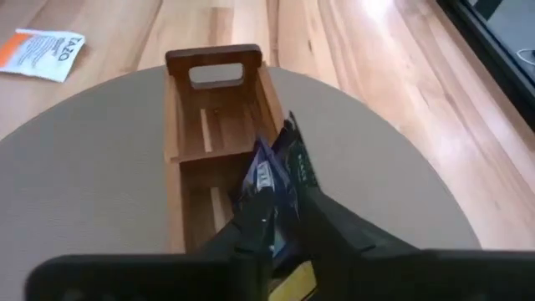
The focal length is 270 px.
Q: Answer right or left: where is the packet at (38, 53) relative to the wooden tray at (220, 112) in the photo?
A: left
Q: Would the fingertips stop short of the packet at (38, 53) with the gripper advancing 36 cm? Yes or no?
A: no
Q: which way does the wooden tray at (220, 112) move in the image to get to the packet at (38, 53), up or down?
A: up
